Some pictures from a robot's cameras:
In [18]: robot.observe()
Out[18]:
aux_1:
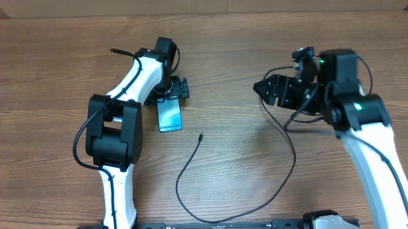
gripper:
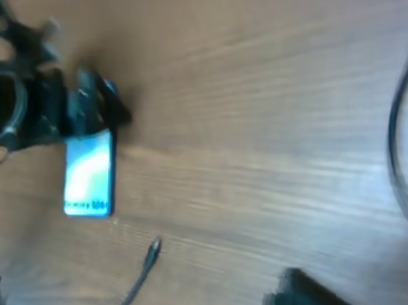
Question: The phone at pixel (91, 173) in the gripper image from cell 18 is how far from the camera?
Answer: 43.4 cm

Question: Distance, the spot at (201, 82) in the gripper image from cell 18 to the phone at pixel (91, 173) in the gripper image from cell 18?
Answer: 16.6 cm

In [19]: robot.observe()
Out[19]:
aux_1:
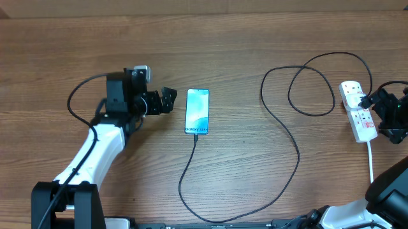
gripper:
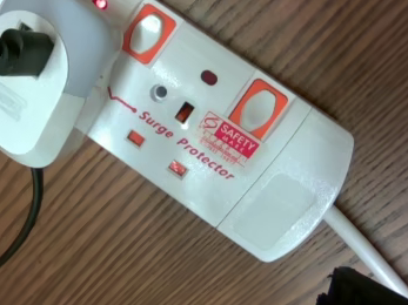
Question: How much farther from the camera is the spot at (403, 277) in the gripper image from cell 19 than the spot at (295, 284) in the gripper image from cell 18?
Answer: 10.4 cm

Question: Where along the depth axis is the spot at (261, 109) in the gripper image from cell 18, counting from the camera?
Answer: 35.7 cm

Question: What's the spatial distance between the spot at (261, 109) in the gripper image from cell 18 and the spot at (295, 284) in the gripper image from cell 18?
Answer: 27.7 cm

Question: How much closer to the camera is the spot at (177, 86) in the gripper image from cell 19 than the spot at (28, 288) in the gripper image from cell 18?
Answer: 31.6 cm

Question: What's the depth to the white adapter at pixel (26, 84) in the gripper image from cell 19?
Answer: 12.6 cm

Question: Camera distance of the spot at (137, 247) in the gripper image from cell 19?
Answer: 20.8 cm

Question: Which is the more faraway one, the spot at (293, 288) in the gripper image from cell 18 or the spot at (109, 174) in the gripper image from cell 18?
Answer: The spot at (109, 174) in the gripper image from cell 18

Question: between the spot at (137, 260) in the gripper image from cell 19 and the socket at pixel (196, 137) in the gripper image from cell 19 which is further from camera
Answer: The spot at (137, 260) in the gripper image from cell 19

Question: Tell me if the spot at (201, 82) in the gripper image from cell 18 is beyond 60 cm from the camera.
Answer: No

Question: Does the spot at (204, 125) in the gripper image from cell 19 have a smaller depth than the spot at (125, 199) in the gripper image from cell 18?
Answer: Yes

